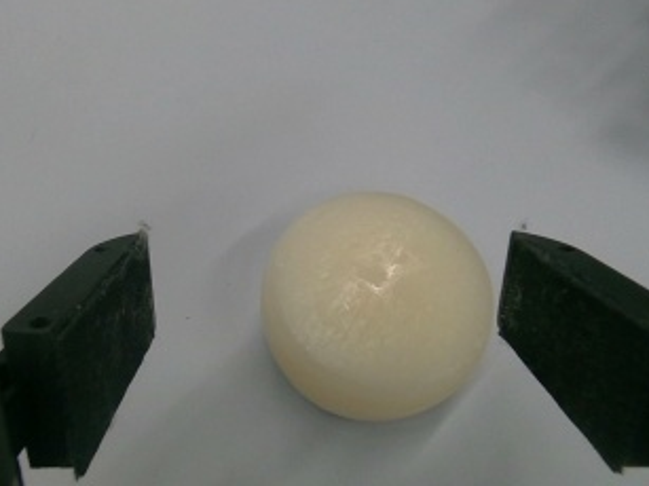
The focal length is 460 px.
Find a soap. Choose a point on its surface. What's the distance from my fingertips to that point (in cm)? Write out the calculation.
Where the fingertips would meet: at (320, 258), depth: about 11.2 cm
Soap: at (377, 296), depth: about 12.2 cm
Ahead = object depth - fingertip depth = 12.2 - 11.2 = 1.0 cm
Right of the fingertips: about 1.6 cm
Down from the fingertips: about 1.1 cm
Total distance = sqrt(ahead^2 + right^2 + down^2) = sqrt(1.0^2 + 1.6^2 + 1.1^2) = 2.2 cm
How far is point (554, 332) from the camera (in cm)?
8.2
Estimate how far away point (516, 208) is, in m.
0.18
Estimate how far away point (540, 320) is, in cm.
8.5
